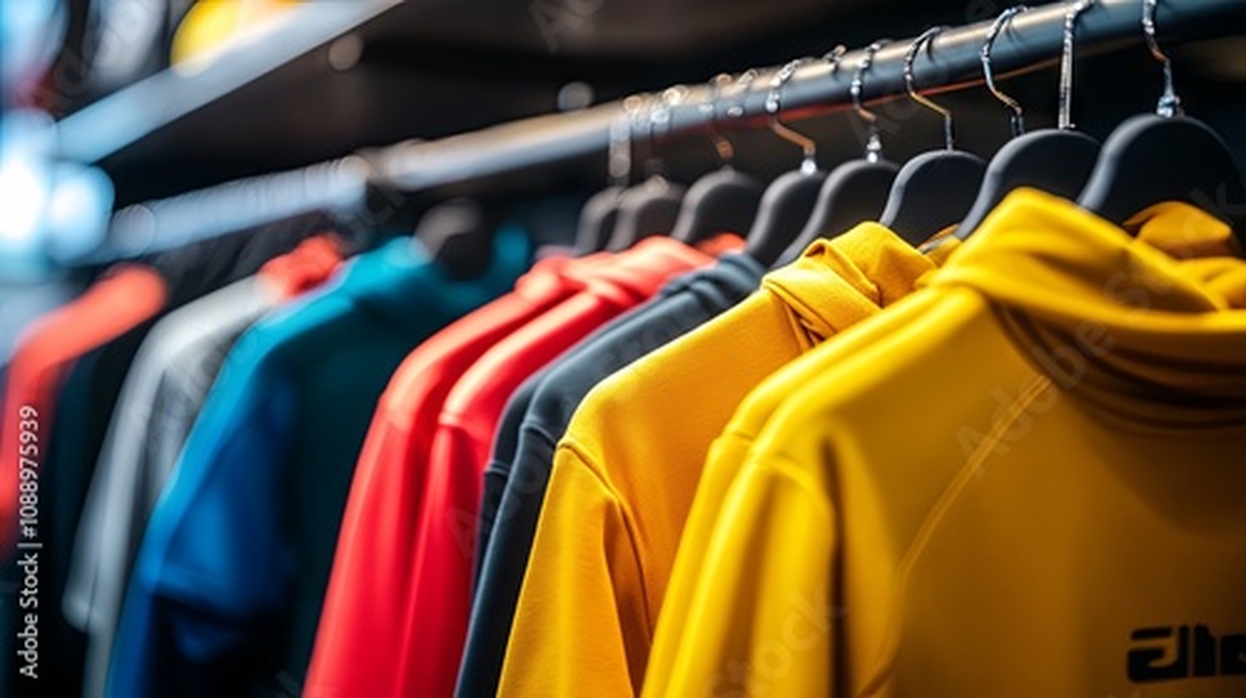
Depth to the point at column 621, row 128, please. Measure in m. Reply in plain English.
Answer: Around 2.09 meters.
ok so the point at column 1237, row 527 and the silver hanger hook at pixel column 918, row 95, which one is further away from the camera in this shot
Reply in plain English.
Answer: The silver hanger hook at pixel column 918, row 95, I'd say.
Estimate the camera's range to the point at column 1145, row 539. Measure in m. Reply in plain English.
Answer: Close to 1.45 meters.
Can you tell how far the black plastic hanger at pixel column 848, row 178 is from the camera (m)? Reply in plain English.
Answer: Estimated at 1.70 meters.
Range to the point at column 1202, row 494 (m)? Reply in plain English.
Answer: About 1.46 meters.
